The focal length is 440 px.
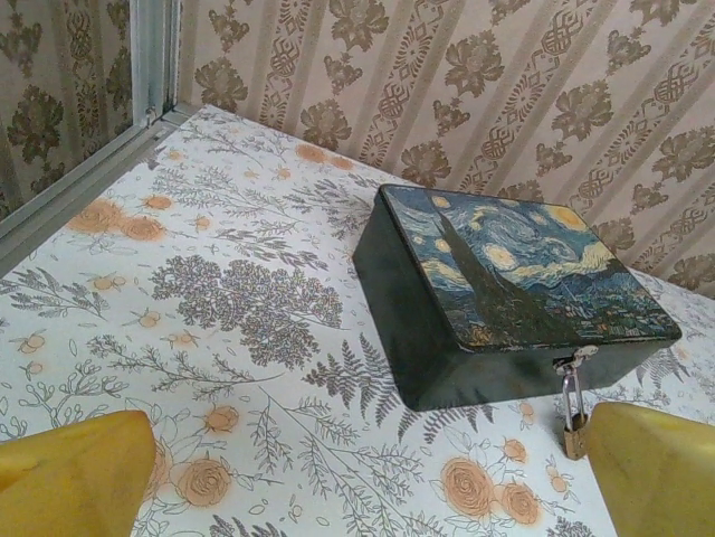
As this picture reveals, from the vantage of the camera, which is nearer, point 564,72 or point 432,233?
point 432,233

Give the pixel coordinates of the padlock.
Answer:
(575, 430)

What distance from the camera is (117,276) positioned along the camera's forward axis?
33.3cm

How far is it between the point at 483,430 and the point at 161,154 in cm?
41.0

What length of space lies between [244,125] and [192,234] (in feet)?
0.720

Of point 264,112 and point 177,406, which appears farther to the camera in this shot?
point 264,112

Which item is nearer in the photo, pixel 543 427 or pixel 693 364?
pixel 543 427

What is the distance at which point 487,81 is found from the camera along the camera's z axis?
1.662ft

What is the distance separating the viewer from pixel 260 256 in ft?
1.302

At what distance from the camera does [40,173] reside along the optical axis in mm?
426

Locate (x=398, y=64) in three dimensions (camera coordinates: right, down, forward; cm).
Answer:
(4.3, -24.1, 51.1)

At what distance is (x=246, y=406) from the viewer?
0.964 feet

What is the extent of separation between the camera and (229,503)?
249 mm

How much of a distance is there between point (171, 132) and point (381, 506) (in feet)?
1.540

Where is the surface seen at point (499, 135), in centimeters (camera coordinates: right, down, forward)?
(17.4, -16.7, 54.5)

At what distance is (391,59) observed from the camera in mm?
508

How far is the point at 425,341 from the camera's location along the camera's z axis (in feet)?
1.014

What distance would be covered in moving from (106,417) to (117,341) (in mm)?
241

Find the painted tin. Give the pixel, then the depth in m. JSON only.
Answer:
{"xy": [514, 281], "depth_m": 0.346}
